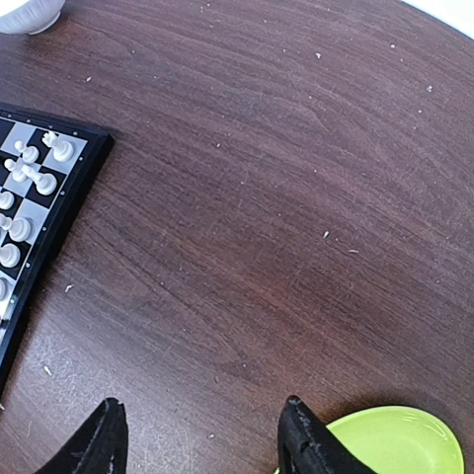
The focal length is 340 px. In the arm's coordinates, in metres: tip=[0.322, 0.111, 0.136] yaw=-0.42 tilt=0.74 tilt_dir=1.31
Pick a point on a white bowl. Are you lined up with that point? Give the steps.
White bowl: pixel (11, 17)
Where the gripper would land, going straight down: (228, 373)
Offset right in the picture ≈ -0.217 m
Offset up in the picture ≈ 0.349 m
Picture right, in the arm's axes = (cos(yaw), sin(yaw)) = (cos(-0.42), sin(-0.42)) = (0.913, -0.408)
Picture up, in the arm's axes = (-sin(yaw), cos(yaw)) = (0.408, 0.913)
Move = offset right × picture right + offset up × picture up = -0.217 × (0.913, -0.408) + 0.349 × (0.408, 0.913) = (-0.056, 0.407) m
New position = tip + move = (0.322, 0.111) + (-0.056, 0.407) = (0.266, 0.518) m
Length of the move = √((-0.056)² + 0.407²) = 0.411 m
Lined up (within 0.02 m)? 0.411 ≥ 0.02, so no
